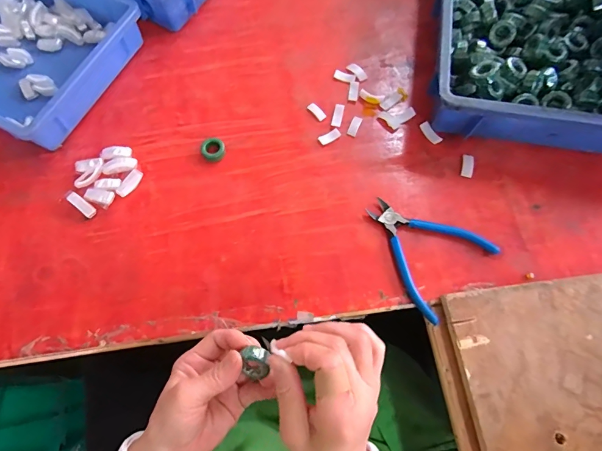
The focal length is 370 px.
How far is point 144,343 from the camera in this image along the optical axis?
40.9cm

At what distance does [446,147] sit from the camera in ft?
1.634

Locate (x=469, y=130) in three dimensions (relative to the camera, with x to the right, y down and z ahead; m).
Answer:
(0.210, -0.118, 0.475)

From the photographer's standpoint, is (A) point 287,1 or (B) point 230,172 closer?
(B) point 230,172

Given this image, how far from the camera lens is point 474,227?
46.0cm

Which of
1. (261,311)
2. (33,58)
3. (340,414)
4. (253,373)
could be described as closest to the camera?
(340,414)

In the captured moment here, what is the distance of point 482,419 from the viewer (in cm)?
38.1

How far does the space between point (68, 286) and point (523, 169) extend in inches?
23.18

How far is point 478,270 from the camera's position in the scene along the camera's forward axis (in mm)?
446

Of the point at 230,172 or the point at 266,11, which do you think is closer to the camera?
the point at 230,172

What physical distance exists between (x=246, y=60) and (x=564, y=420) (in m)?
0.585

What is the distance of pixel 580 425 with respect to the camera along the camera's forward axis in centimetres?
37.9

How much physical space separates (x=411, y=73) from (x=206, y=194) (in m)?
0.341

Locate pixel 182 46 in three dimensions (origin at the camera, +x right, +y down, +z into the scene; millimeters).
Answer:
(-183, -274, 560)

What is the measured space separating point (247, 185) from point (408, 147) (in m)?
0.219

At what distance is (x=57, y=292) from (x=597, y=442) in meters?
0.591

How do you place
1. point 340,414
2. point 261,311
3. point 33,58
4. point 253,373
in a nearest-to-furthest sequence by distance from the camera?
point 340,414
point 253,373
point 261,311
point 33,58

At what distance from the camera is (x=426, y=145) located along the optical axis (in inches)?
19.66

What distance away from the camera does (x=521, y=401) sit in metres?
0.385

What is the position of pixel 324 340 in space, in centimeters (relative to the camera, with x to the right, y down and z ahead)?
(1.8, 8.9, 28.8)

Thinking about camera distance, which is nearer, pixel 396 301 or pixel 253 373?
pixel 253 373

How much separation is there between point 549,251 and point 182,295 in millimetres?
438

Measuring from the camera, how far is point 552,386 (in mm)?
389
